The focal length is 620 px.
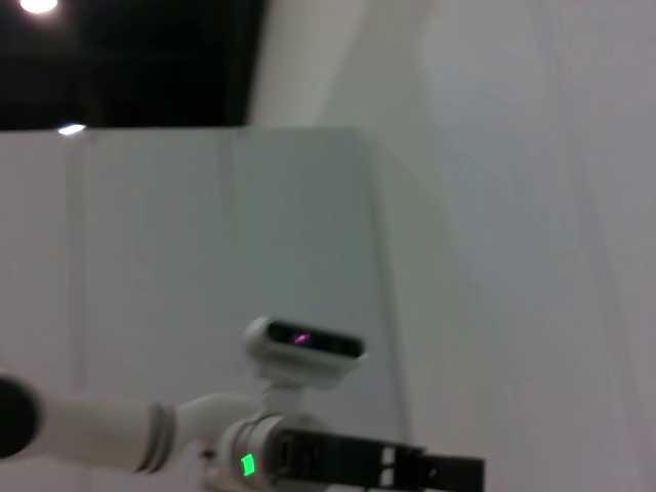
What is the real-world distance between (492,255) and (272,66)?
238.2 cm

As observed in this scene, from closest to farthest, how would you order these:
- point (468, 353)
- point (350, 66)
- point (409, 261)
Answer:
1. point (468, 353)
2. point (409, 261)
3. point (350, 66)

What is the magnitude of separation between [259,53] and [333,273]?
2323mm

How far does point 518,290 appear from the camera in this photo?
916 millimetres

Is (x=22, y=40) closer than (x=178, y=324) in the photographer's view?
No

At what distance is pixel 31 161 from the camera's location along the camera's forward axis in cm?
158.3

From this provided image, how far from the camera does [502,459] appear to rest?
3.288 feet

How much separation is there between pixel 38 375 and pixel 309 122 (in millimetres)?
1313

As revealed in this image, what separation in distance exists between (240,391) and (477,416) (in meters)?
0.615

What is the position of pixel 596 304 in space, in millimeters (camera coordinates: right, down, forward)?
(311, 67, 746)

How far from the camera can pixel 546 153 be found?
32.31 inches

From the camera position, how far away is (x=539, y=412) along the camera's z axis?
88.3 cm

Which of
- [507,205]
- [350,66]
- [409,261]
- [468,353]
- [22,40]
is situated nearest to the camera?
[507,205]

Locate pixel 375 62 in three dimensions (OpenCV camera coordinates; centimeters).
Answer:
(10.0, -45.7, 152.1)

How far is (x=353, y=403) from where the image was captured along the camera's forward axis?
1.481 metres

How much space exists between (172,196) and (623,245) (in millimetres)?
1162

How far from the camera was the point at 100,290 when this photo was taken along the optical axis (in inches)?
59.55

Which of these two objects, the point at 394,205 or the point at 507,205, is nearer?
the point at 507,205

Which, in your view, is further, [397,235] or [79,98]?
[79,98]

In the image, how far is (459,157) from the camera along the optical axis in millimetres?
1074

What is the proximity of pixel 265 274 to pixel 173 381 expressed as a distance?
0.335m

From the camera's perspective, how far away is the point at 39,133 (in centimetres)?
160.6

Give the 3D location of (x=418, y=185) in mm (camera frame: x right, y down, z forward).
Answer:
(175, -134, 1292)
